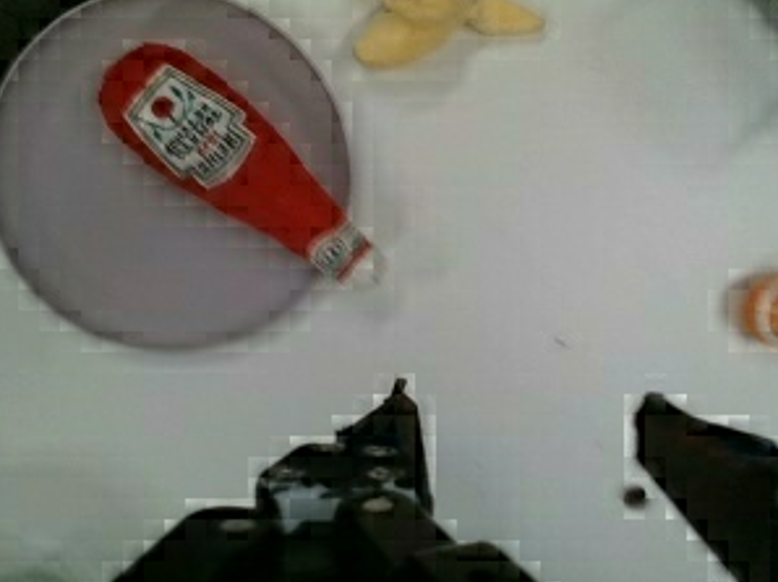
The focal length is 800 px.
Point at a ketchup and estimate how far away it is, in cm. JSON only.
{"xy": [228, 144], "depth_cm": 48.4}
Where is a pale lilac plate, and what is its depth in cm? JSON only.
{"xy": [95, 262], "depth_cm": 51.2}
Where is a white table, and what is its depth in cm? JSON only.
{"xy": [539, 238], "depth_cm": 55.6}
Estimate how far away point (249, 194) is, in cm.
48.5
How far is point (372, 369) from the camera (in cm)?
55.0
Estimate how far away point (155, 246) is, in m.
0.519
